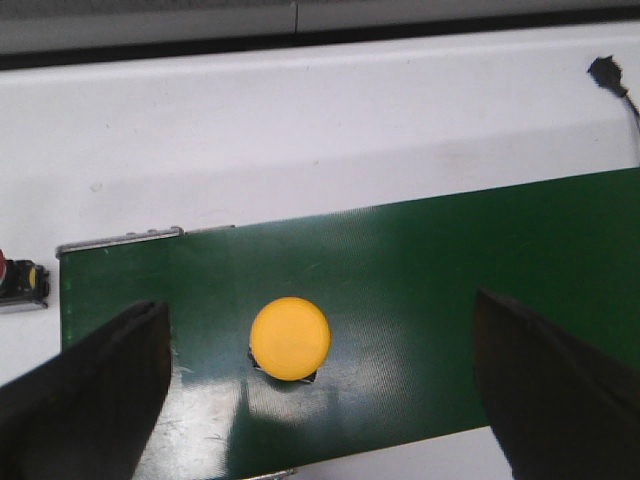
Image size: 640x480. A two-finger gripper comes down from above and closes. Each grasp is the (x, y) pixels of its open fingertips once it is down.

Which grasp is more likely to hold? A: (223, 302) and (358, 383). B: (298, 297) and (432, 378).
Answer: A

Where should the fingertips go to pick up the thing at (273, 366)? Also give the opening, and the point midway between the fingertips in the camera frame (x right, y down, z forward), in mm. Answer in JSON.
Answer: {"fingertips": [[232, 331], [347, 353]], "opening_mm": 59, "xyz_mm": [-15, 62, 246]}

